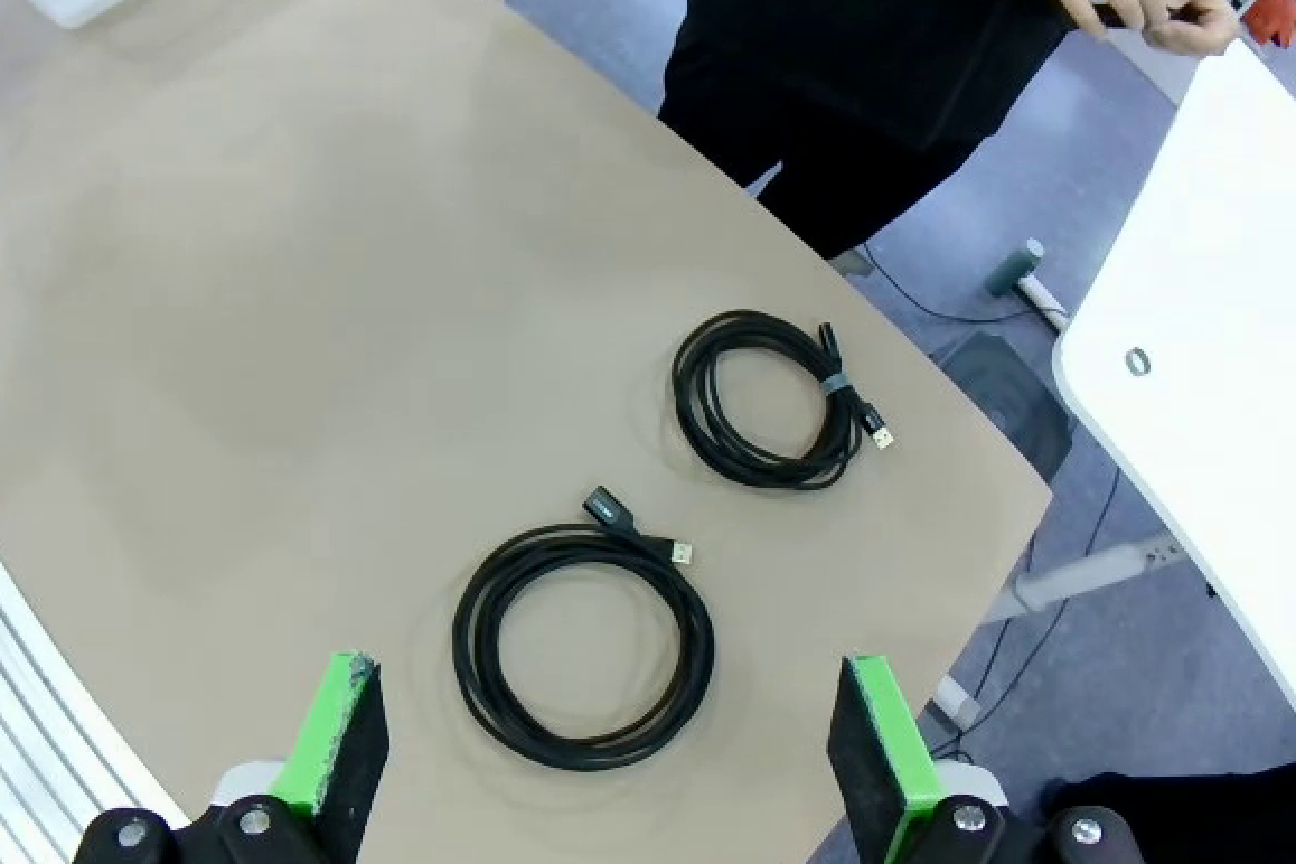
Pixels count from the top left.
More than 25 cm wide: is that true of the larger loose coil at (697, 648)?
Nope
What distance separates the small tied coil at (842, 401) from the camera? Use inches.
About 21.6 in from the camera.
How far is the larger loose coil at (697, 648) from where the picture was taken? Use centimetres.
About 47.8 cm from the camera.
